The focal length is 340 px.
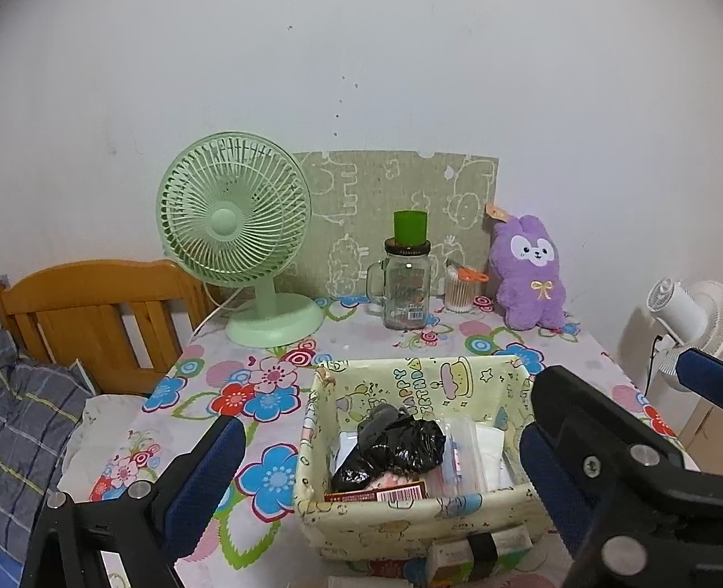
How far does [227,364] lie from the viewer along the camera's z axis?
0.477 metres

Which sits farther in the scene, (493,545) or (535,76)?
(535,76)

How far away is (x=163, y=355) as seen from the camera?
2.348ft

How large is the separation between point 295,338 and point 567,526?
0.501m

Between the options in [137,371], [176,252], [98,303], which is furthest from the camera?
[137,371]

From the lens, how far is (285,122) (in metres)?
0.558

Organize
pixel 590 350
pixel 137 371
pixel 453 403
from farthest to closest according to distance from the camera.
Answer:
pixel 137 371 → pixel 590 350 → pixel 453 403

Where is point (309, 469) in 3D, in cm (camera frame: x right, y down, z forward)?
(-3.6, 11.5, 20.3)

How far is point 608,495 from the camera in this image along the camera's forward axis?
0.136 feet

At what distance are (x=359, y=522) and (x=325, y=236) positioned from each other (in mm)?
541

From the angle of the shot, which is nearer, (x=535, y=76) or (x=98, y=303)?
(x=535, y=76)

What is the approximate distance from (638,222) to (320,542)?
0.882 metres

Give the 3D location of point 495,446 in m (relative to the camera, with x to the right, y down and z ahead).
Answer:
(0.127, 0.143, 0.282)

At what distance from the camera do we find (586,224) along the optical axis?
2.027ft

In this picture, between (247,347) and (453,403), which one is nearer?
(453,403)

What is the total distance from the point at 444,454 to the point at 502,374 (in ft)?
0.353

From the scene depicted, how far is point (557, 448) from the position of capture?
6.8cm

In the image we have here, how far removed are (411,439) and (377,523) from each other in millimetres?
86

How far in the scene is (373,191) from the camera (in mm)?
612

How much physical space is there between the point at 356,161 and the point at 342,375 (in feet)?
1.393

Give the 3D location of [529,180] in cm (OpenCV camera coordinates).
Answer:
(32.8, -23.1, 59.2)

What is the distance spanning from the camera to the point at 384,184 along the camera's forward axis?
60.7cm

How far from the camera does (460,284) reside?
0.587m
